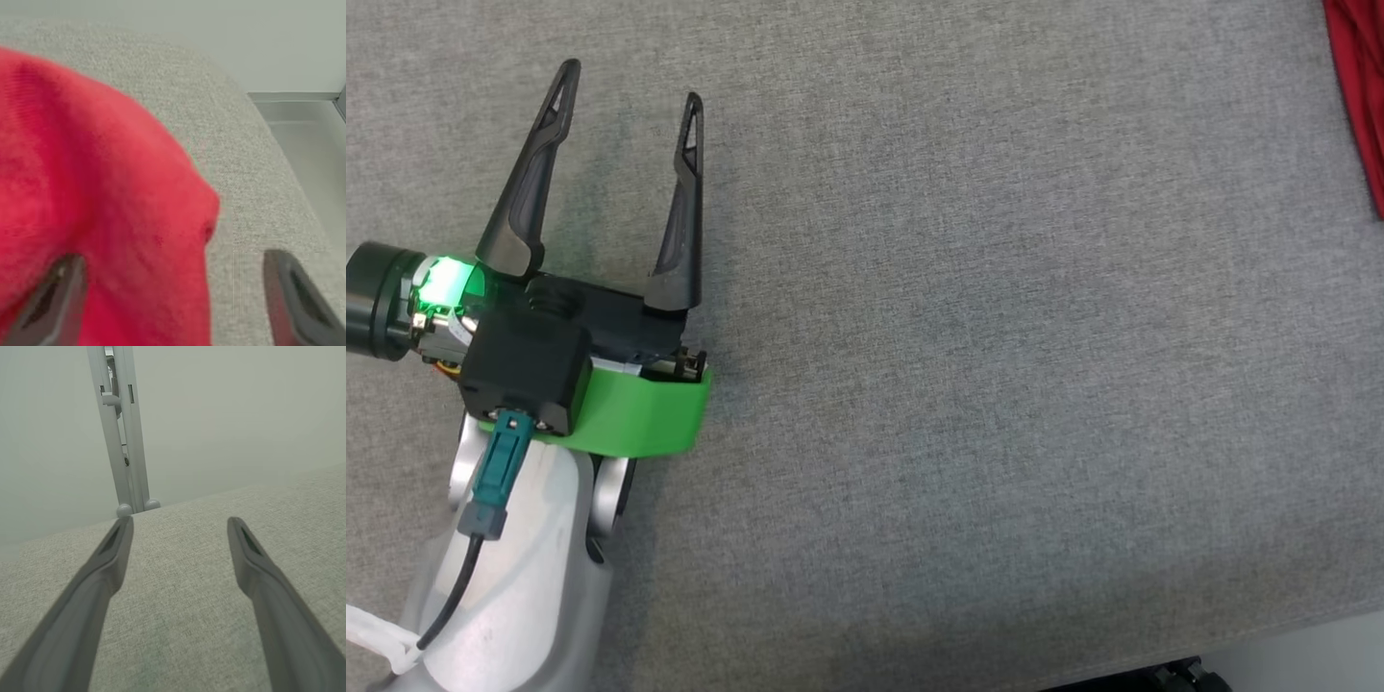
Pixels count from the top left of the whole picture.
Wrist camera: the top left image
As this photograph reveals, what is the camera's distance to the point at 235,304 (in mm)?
186

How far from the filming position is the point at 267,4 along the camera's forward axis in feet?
2.19

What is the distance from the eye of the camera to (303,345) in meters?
0.08

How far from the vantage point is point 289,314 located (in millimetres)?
91

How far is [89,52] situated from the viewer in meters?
0.28

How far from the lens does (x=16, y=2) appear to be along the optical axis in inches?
21.73

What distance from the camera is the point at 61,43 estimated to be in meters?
0.29

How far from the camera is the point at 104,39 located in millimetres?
298

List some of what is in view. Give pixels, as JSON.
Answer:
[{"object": "table", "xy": [251, 173]}]
